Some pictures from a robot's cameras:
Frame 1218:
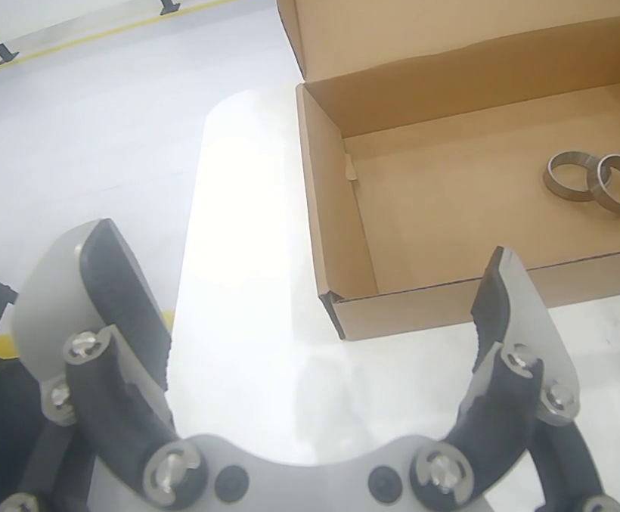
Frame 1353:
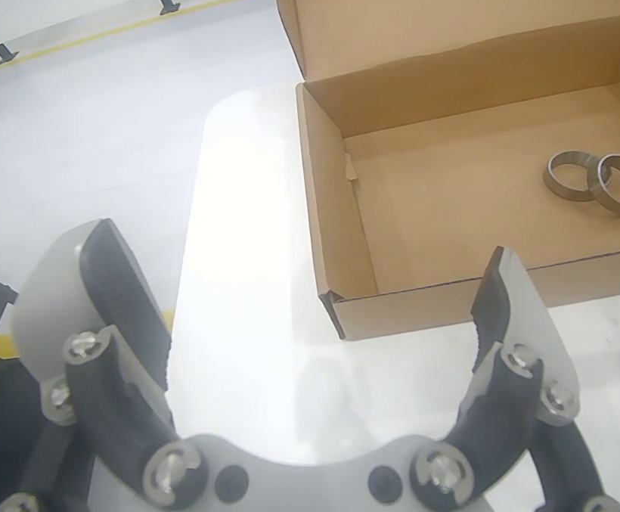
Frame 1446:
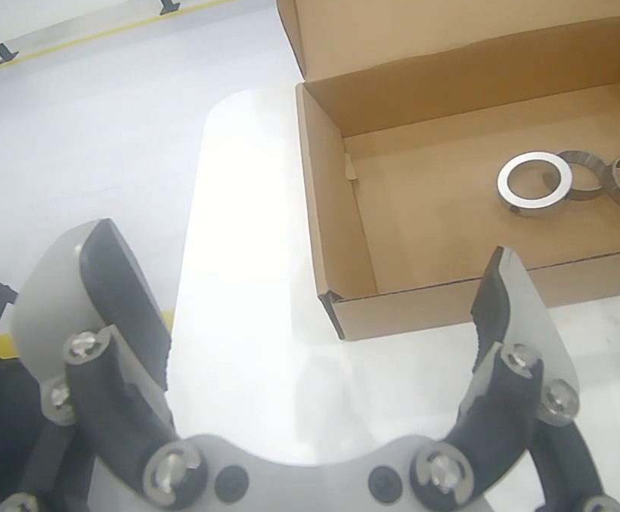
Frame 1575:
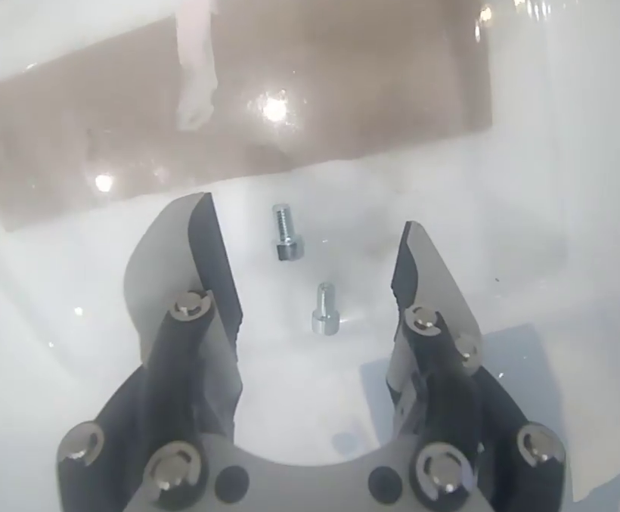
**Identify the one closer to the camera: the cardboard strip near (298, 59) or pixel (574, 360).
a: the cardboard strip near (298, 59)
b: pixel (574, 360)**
a

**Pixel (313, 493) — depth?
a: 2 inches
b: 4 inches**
a

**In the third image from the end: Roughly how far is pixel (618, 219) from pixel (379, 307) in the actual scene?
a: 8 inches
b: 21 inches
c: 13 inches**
a

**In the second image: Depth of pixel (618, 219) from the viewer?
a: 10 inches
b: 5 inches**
a

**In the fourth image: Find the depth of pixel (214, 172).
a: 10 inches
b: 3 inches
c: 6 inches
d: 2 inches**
c

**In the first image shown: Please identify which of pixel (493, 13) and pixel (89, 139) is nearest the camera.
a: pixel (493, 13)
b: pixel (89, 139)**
a

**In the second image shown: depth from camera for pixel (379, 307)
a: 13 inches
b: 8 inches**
b

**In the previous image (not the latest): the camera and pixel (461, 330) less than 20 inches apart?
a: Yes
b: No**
a

